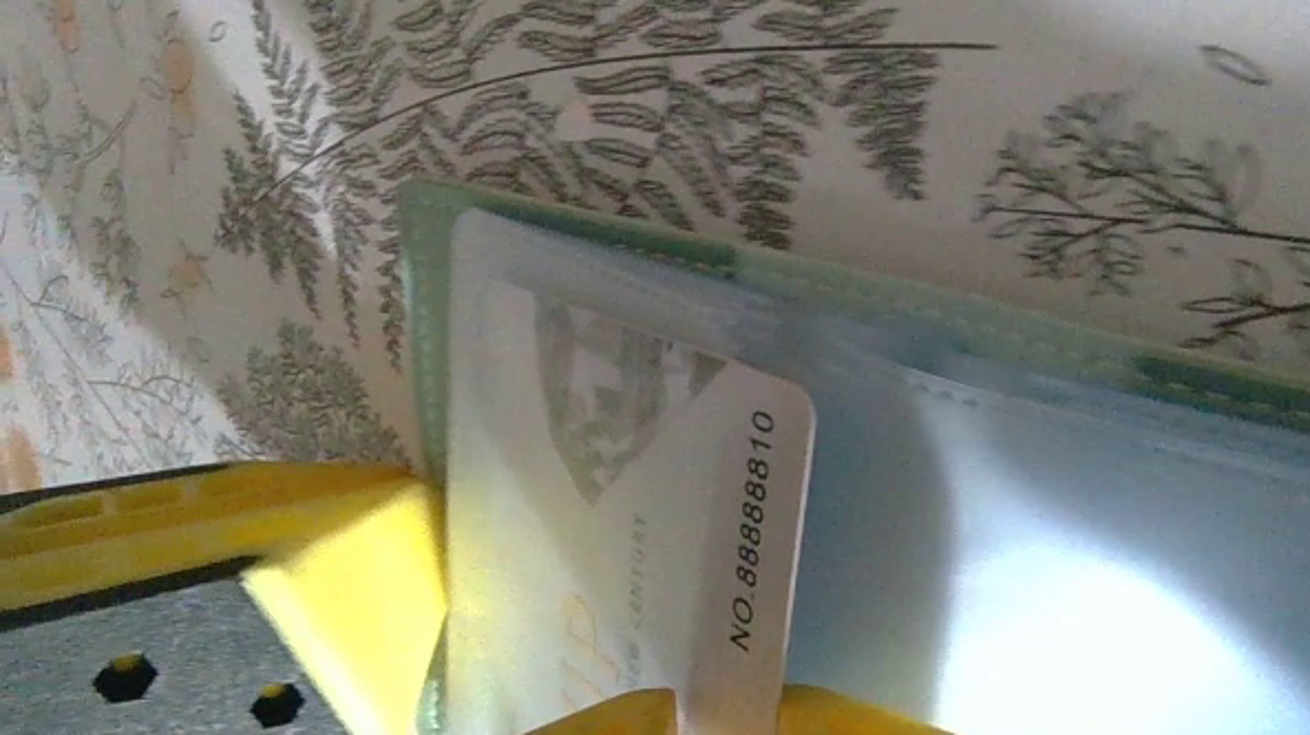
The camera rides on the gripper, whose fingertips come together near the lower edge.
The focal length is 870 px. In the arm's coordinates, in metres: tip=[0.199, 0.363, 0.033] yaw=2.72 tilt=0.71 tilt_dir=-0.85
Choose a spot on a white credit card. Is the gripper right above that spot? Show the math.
White credit card: pixel (741, 537)
Where the gripper would land: (728, 728)
Error right in the image ≈ 0.003 m
Error up in the image ≈ 0.022 m
Image right, in the arm's axes = (cos(yaw), sin(yaw)) = (cos(2.72), sin(2.72)) = (-0.912, 0.409)
Image up, in the arm's axes = (-sin(yaw), cos(yaw)) = (-0.409, -0.912)
Move = error right × image right + error up × image up = 0.003 × (-0.912, 0.409) + 0.022 × (-0.409, -0.912) = (-0.012, -0.019) m
Target = tip + move = (0.199, 0.363) + (-0.012, -0.019) = (0.187, 0.344) m
Distance to move = √((-0.012)² + (-0.019)²) = 0.022 m
Lined up (within 0.02 m)? 0.022 ≥ 0.02, so no
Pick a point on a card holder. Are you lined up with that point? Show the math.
Card holder: pixel (579, 243)
Where the gripper would land: (728, 728)
Error right in the image ≈ -0.032 m
Error up in the image ≈ 0.052 m
Image right, in the arm's axes = (cos(yaw), sin(yaw)) = (cos(2.72), sin(2.72)) = (-0.912, 0.409)
Image up, in the arm's axes = (-sin(yaw), cos(yaw)) = (-0.409, -0.912)
Move = error right × image right + error up × image up = -0.032 × (-0.912, 0.409) + 0.052 × (-0.409, -0.912) = (0.008, -0.061) m
Target = tip + move = (0.199, 0.363) + (0.008, -0.061) = (0.207, 0.302) m
Distance to move = √(0.008² + (-0.061)²) = 0.062 m
Lined up (within 0.02 m)? 0.062 ≥ 0.02, so no
